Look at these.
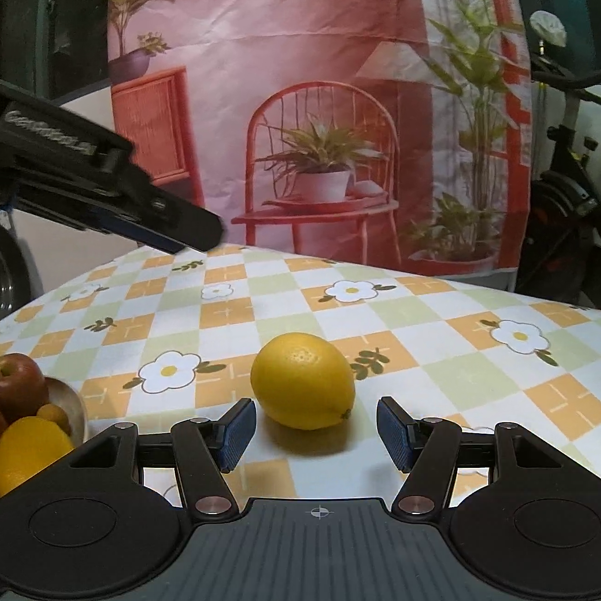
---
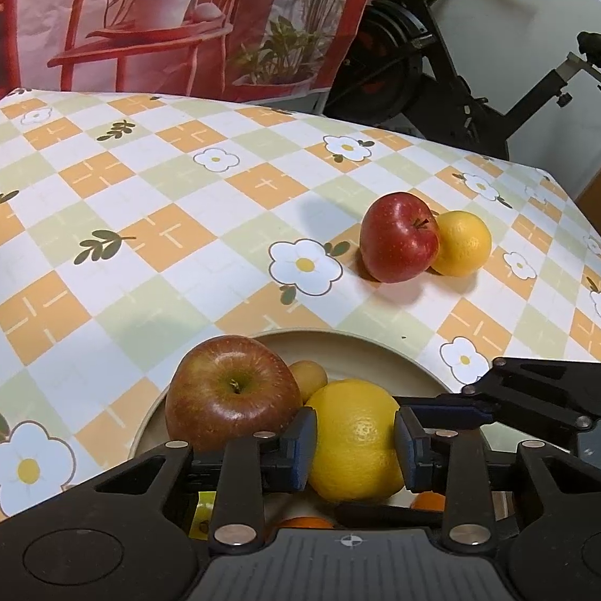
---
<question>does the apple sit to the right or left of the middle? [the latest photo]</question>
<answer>Right.</answer>
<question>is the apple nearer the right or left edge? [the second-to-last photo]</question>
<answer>Left.</answer>
